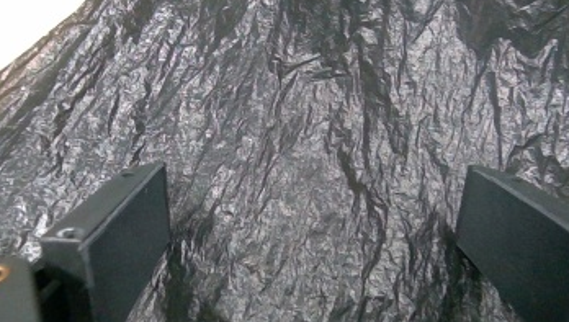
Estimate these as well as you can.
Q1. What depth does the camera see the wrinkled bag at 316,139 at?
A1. 0.111 m

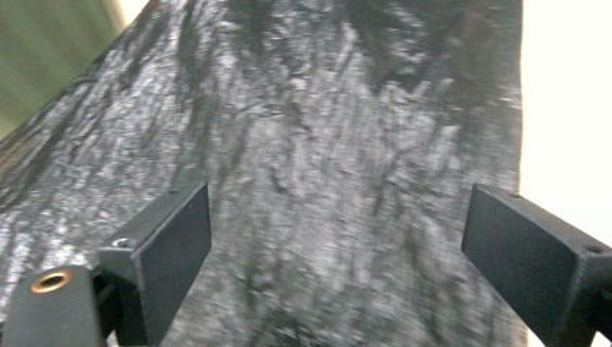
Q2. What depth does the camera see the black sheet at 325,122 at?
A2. 0.151 m

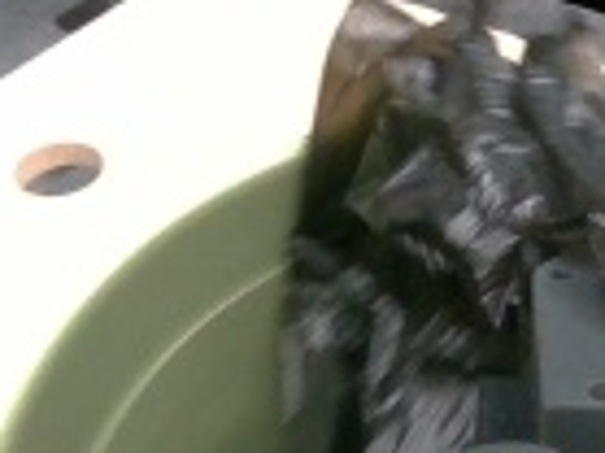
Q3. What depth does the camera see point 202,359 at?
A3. 0.240 m

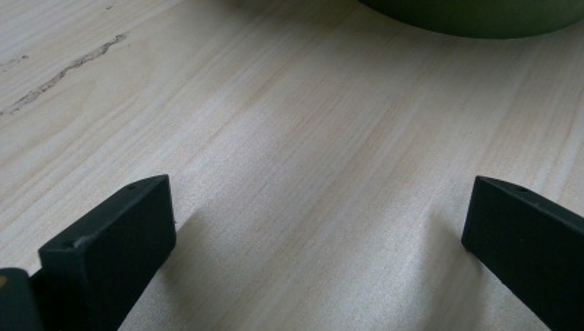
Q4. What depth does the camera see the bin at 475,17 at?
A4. 0.125 m

